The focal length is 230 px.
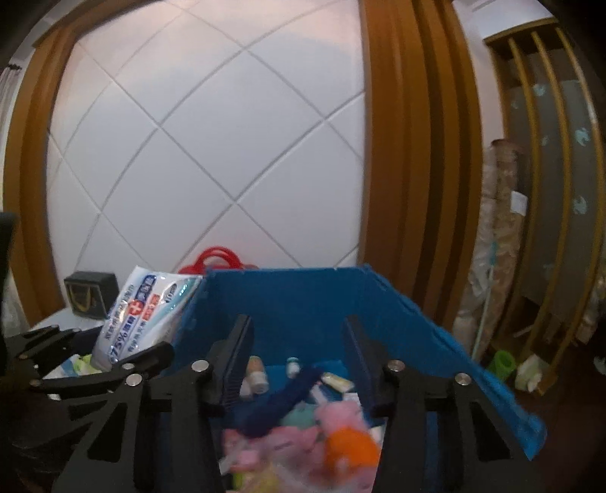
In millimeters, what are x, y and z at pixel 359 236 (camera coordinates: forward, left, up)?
(809, -216, 78)

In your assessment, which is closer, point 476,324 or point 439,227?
point 439,227

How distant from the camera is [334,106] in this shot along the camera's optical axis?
0.67 metres

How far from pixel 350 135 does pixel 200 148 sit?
19.97 inches

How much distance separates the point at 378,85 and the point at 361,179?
34.0 centimetres

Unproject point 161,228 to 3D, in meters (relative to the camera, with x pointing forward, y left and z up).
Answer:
(0.730, 0.493, 0.106)

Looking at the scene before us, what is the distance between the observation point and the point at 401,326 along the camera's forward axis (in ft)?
1.25

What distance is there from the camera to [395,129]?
605 millimetres

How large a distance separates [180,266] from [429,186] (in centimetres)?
89.2

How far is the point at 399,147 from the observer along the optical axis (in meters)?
0.62

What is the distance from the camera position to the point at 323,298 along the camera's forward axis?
57.8 cm

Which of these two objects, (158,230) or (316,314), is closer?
(316,314)

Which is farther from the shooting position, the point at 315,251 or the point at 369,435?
the point at 315,251

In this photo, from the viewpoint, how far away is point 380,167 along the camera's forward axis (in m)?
0.64

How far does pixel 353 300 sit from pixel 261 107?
66.7 centimetres

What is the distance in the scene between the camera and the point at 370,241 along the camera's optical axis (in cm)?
71.0

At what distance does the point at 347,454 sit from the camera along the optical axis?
0.736 feet
